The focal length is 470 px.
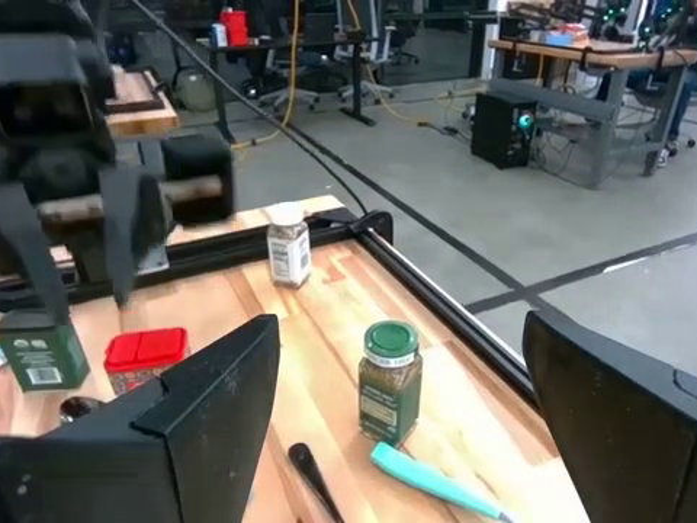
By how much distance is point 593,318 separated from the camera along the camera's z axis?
1.952 meters

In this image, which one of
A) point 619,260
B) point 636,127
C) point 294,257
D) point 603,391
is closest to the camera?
point 603,391

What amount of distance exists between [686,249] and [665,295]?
56.1 cm

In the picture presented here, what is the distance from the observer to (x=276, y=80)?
4738mm

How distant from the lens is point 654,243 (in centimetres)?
250.1

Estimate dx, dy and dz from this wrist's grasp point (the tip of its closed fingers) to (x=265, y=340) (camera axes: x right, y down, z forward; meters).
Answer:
(-0.032, -0.002, -0.014)

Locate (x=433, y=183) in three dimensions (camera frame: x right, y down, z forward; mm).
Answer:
(600, -547, 3310)

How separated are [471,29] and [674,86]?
10.002 ft

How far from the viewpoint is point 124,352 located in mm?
416

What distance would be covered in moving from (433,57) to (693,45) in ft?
9.934

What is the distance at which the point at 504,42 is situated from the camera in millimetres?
3390

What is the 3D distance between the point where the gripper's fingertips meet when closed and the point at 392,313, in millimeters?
486

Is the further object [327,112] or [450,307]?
[327,112]

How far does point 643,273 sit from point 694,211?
3.260 feet

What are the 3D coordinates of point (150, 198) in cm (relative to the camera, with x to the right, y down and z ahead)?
(-11.5, -3.7, 27.9)

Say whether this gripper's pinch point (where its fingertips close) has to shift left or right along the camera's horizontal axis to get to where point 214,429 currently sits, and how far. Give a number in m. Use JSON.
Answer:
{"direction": "left", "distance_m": 0.036}

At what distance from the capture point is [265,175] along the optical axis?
11.242 ft

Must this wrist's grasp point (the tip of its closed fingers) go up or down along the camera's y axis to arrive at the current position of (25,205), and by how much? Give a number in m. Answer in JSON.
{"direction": "up", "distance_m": 0.047}

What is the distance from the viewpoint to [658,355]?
1749 mm

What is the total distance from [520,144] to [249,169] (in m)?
2.024

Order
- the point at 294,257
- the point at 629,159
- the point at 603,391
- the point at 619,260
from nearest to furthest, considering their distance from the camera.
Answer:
the point at 603,391 → the point at 294,257 → the point at 619,260 → the point at 629,159

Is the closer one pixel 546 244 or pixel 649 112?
pixel 546 244

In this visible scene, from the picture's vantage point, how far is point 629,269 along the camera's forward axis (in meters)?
2.276

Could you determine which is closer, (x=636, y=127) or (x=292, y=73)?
(x=636, y=127)

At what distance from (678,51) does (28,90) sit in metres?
3.678

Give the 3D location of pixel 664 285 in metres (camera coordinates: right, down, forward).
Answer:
(1.490, 0.113, 2.155)

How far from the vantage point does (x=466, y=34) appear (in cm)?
558.1
